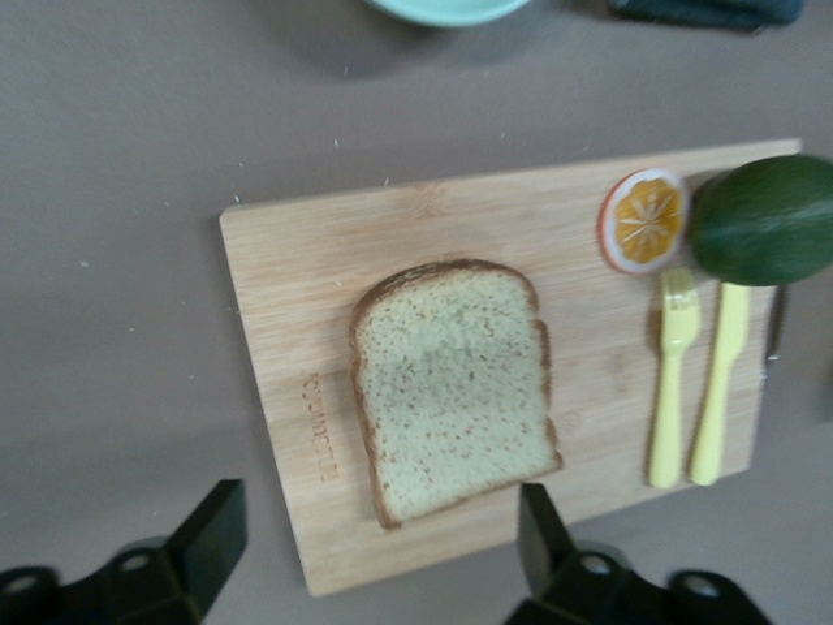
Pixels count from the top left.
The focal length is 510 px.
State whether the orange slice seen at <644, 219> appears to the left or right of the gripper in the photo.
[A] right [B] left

A

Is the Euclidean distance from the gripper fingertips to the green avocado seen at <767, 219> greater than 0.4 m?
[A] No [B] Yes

A

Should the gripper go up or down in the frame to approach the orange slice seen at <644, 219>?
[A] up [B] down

A

